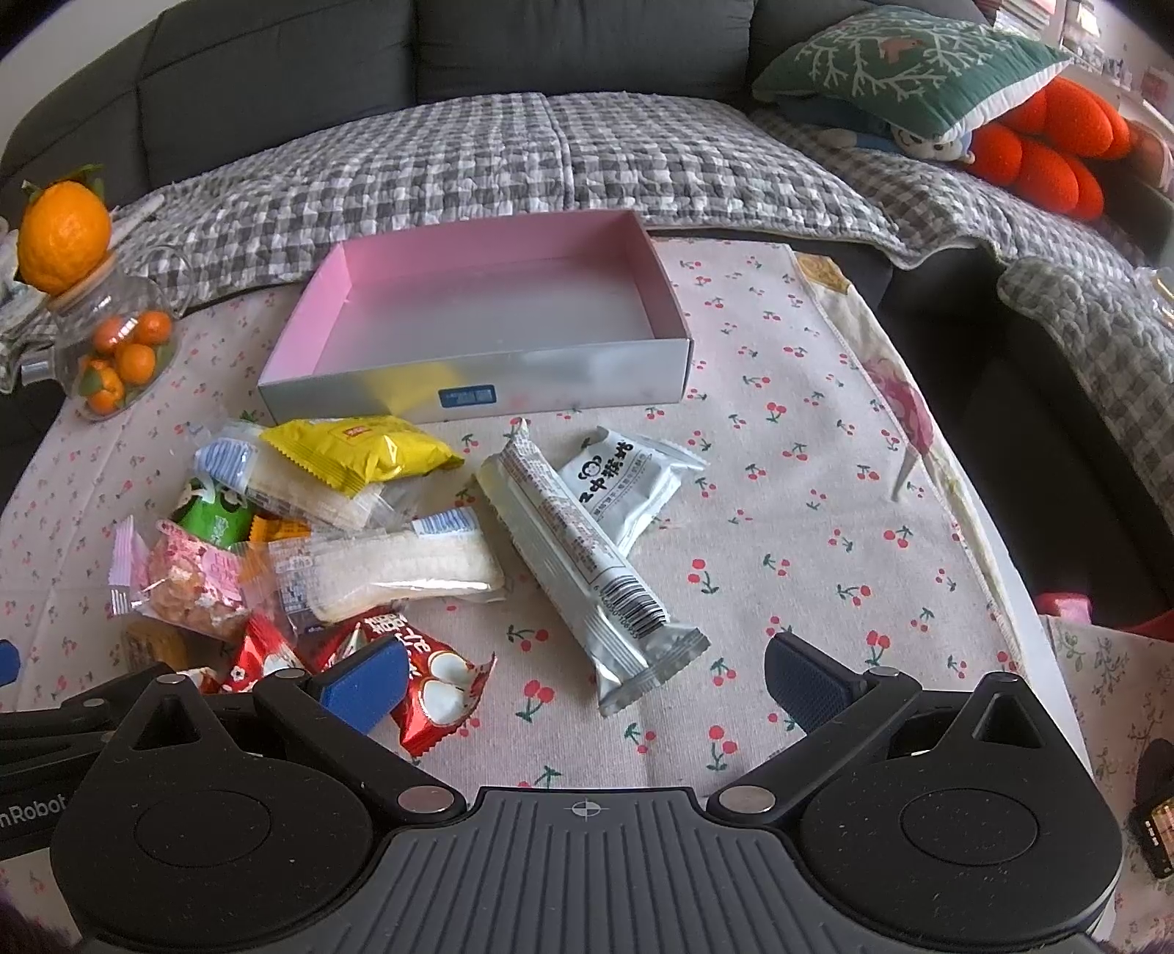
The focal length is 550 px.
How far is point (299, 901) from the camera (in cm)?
3.5
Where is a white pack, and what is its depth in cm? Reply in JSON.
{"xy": [621, 478], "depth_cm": 26.1}
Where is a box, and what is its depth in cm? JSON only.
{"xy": [552, 310], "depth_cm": 37.9}
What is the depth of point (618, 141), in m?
0.470
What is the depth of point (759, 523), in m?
0.259
